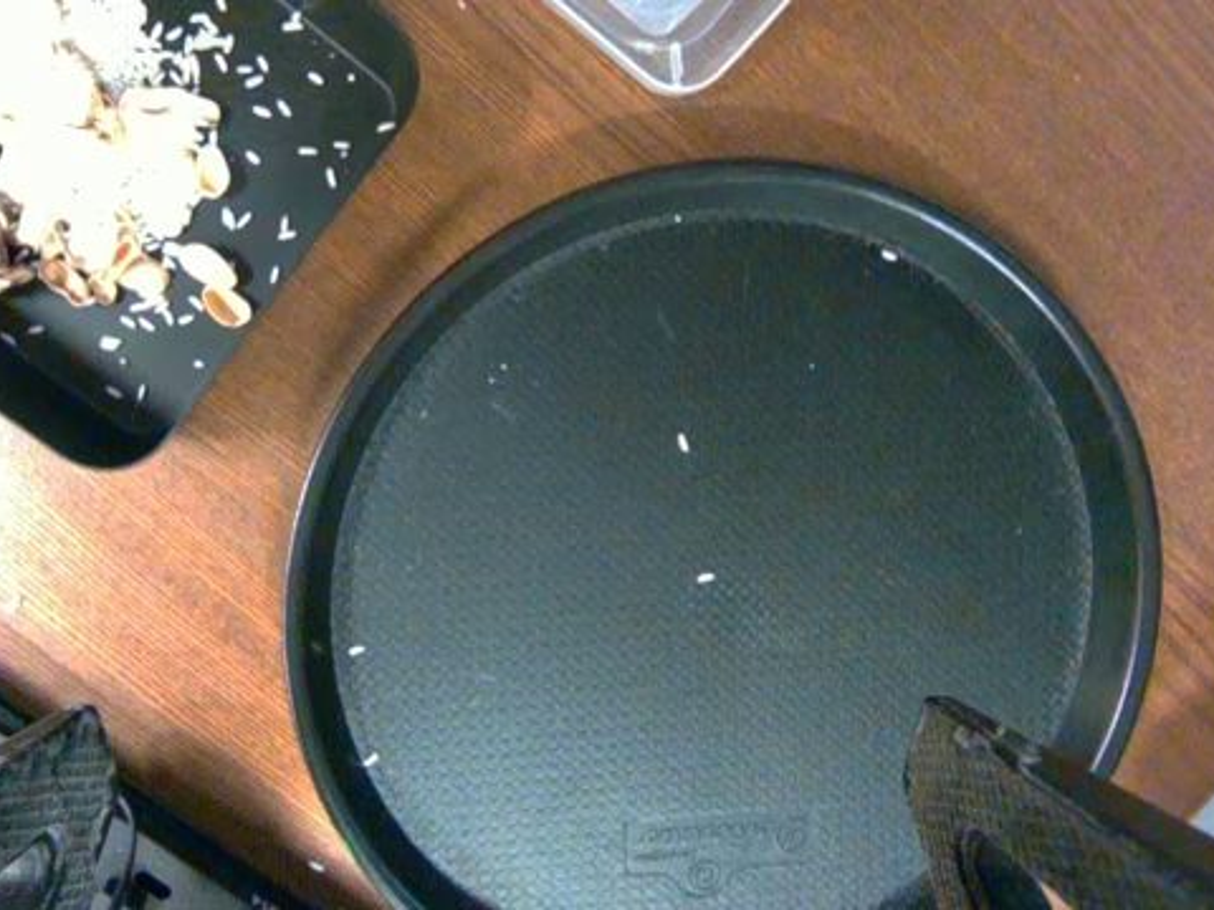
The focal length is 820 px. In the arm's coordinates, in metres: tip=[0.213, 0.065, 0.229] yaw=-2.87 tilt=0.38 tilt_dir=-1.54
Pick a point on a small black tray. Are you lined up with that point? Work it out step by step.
Small black tray: at (87, 403)
Spot straight below the gripper: (463, 488)
Gap right in the picture ≈ -0.145 m
Gap up in the picture ≈ 0.033 m
Picture right, in the arm's axes = (cos(yaw), sin(yaw)) = (cos(-2.87), sin(-2.87)) = (-0.963, -0.268)
Picture up, in the arm's axes = (-sin(yaw), cos(yaw)) = (0.268, -0.963)
Move = gap right × picture right + gap up × picture up = -0.145 × (-0.963, -0.268) + 0.033 × (0.268, -0.963) = (0.148, 0.007) m
New position = tip + move = (0.213, 0.065) + (0.148, 0.007) = (0.361, 0.072) m
Length of the move = √(0.148² + 0.007²) = 0.148 m
Lined up (within 0.02 m)? 0.148 ≥ 0.02, so no
